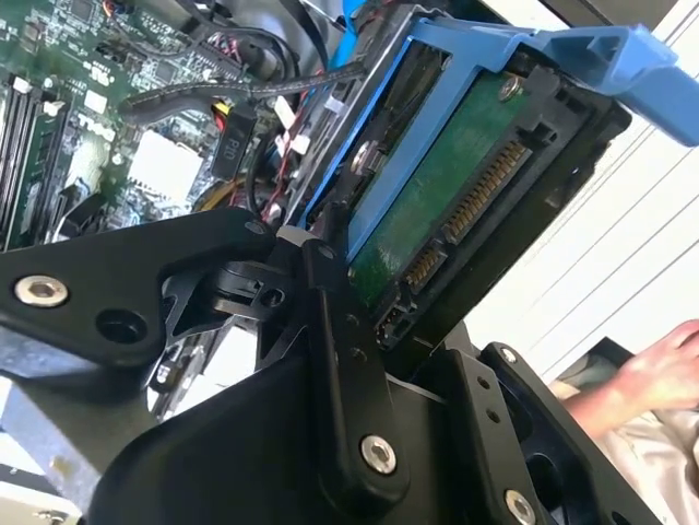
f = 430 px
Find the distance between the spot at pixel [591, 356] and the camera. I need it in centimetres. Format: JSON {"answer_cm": 75.7}
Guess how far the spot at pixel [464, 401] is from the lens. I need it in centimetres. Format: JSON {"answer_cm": 9.0}
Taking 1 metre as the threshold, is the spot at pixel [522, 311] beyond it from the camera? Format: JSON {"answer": false}
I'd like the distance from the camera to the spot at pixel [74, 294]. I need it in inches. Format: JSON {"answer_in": 2.7}
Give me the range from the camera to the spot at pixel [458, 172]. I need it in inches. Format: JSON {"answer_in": 4.1}
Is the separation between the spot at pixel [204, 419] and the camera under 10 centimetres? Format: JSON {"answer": true}
